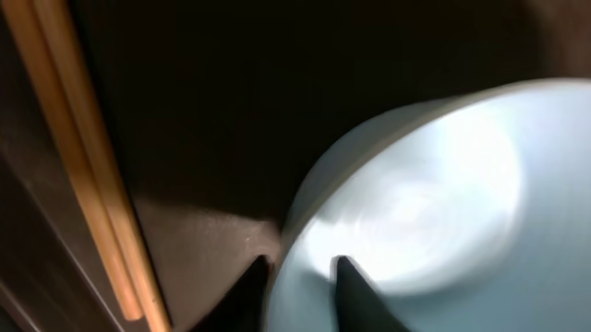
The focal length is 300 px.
Input: Along the viewing direction, how far away is the spot at <575, 97>? [centimetres]
Output: 9.4
Input: Along the viewing direction, how far away is the spot at <298, 220>? [centimetres]
Output: 10.4
Input: Along the viewing direction, how far away is the spot at <406, 231>? [centimetres]
Output: 11.5
Input: Along the viewing direction, how far away is the spot at <226, 51>? [centimetres]
Output: 9.0
